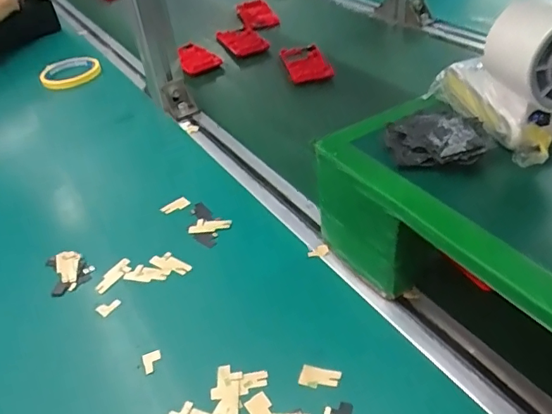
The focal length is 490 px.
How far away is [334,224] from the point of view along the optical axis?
1.369 feet

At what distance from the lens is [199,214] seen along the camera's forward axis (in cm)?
49.1

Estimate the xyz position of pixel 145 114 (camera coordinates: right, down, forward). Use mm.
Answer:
(-182, -129, 686)

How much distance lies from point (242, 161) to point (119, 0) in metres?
0.77

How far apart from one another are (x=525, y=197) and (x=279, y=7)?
35.75 inches

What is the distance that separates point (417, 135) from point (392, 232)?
71 mm

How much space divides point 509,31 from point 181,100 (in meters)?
0.43

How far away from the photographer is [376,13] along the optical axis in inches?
33.34

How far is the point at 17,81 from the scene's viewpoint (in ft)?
2.74

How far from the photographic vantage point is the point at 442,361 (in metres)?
0.35

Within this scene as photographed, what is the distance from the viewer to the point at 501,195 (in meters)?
0.36

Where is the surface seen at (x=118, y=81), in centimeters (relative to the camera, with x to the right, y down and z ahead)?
(-23.6, -18.9, 73.8)

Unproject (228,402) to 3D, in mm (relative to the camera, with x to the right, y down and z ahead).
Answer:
(-33, 135, 340)

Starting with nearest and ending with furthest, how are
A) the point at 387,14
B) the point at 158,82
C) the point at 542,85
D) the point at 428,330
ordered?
1. the point at 542,85
2. the point at 428,330
3. the point at 158,82
4. the point at 387,14

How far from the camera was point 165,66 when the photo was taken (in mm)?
646

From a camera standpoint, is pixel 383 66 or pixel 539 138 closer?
pixel 539 138

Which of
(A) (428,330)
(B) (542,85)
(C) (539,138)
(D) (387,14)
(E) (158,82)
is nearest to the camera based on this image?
(B) (542,85)

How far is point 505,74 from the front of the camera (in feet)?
1.13

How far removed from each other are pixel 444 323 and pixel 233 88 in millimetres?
491

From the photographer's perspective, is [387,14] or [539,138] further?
[387,14]

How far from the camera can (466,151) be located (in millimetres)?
327

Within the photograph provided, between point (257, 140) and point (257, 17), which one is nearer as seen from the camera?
point (257, 140)

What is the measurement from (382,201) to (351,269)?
108 mm
